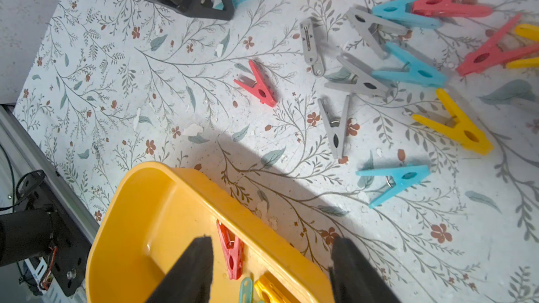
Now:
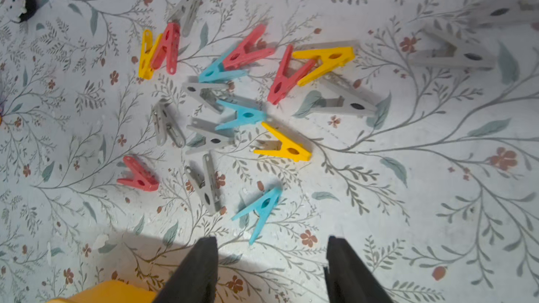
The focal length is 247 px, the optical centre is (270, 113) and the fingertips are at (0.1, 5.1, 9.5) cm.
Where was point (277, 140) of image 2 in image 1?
[448, 117]
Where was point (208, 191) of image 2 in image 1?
[340, 133]
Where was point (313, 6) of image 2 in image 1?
out of view
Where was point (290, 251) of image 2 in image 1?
[411, 236]
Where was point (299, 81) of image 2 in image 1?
[511, 62]
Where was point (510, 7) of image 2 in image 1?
out of view
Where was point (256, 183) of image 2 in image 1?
[396, 150]
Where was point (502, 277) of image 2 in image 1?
out of view
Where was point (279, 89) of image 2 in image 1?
[482, 61]
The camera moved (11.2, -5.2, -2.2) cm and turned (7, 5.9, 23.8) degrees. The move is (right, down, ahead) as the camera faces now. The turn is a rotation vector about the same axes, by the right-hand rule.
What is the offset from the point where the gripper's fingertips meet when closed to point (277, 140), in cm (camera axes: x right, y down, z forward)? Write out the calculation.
Match in image 1: (448, 117)
Lens distortion: small
With the camera's turn undone = (448, 117) rotated by (-7, -5.9, -23.8) degrees = (405, 83)
Shift in x = 405 − 277 = 128 px
Pixels from centre = 405 − 270 = 135 px
Depth = (focal length × move right − pixels from centre × move ahead) ÷ shift = (247 × 11.2 − 135 × (-2.2)) ÷ 128 = (2766.4 − (-297)) ÷ 128 = 3063.4 ÷ 128 = 23.9 cm
Right of the camera = (x − centre x) × depth ÷ focal length = (277 − 270) × 23.9 ÷ 247 = 0.7 cm
Down from the camera = (y − centre y) × depth ÷ focal length = (140 − 113) × 23.9 ÷ 247 = 2.6 cm
From the fingertips = (right, down, depth) − fingertips = (0.7, 2.6, 23.9) − (0.1, 5.1, 9.5) = (0.6, -2.5, 14.4) cm
Is that point where the fingertips would close? no
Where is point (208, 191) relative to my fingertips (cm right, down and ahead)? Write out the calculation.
Match in image 1: (340, 133)
Lens distortion: small
With the camera's turn undone = (340, 133) rotated by (-7, -5.9, -23.8) degrees = (323, 137)
Shift in x = 323 − 208 = 115 px
Pixels from centre = 323 − 270 = 53 px
Depth = (focal length × move right − pixels from centre × move ahead) ÷ shift = (247 × 11.2 − 53 × (-2.2)) ÷ 115 = (2766.4 − (-116.6)) ÷ 115 = 2883 ÷ 115 = 25.1 cm
Right of the camera ≈ -6.3 cm
Down from the camera ≈ 7.4 cm
From the fingertips = (right, down, depth) − fingertips = (-6.3, 7.4, 25.1) − (0.1, 5.1, 9.5) = (-6.4, 2.3, 15.6) cm
Is that point where the fingertips would close? no
